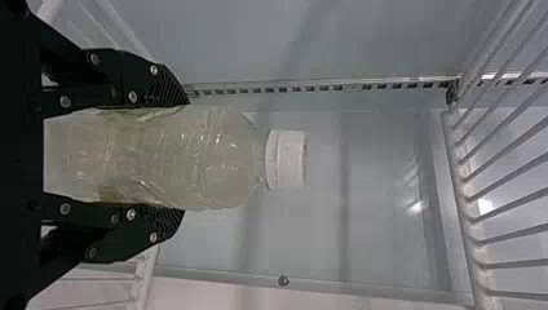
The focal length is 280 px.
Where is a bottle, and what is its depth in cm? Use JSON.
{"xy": [185, 158], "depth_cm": 13.3}
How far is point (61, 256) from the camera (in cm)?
10.4
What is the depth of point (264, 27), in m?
0.227
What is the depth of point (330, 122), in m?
0.313
